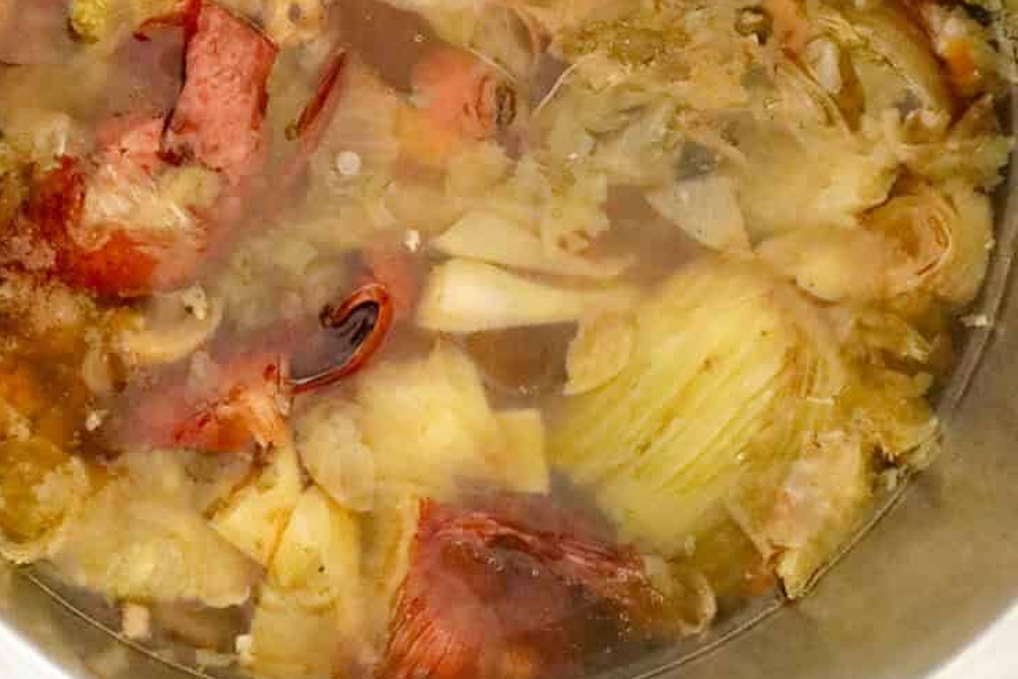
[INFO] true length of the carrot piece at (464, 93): 2.1 centimetres
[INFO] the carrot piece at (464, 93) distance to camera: 45.3 centimetres
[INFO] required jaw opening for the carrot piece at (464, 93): 1.5 centimetres
